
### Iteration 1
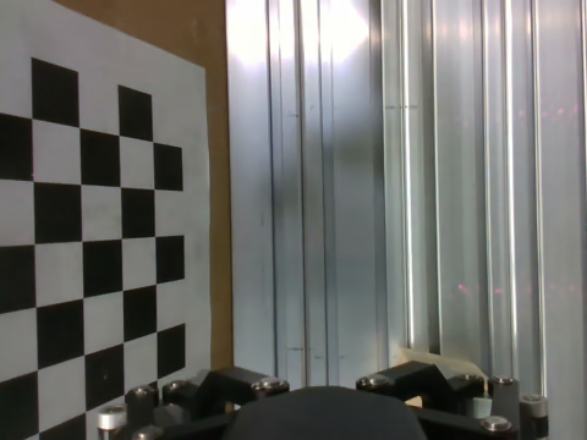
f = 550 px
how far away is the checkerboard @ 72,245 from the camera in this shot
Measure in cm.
roughly 29.0 cm
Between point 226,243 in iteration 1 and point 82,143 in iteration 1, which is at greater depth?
point 226,243 in iteration 1

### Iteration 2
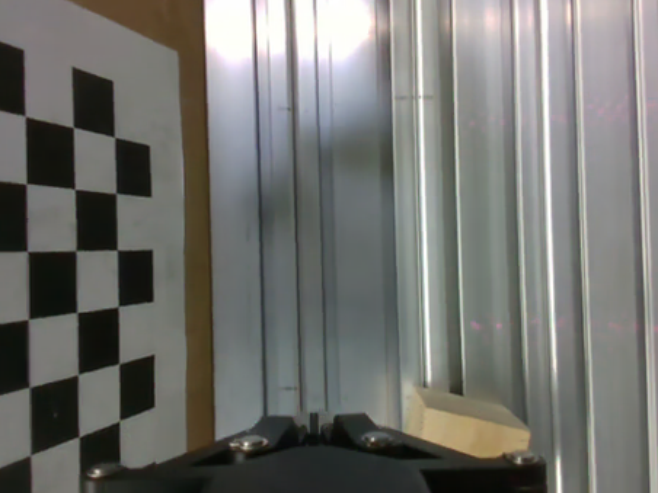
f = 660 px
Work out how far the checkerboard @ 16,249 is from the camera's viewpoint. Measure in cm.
roughly 29.8 cm
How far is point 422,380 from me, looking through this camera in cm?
roughly 41.0 cm
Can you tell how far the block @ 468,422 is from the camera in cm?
roughly 34.8 cm
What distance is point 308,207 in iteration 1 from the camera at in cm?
roughly 42.7 cm
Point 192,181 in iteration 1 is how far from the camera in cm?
roughly 38.6 cm
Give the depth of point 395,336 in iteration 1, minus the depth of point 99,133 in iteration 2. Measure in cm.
7.7 cm
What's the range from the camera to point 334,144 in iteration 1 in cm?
roughly 42.6 cm
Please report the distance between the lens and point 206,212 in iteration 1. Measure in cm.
roughly 40.0 cm
